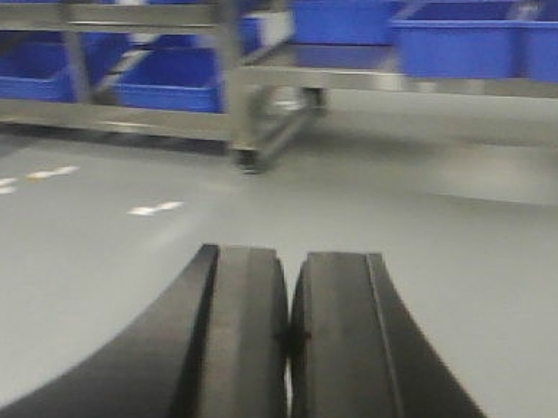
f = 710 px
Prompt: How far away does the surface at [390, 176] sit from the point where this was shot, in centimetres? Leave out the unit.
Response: 233

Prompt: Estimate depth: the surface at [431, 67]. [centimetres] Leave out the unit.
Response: 203

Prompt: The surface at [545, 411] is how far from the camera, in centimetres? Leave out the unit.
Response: 145

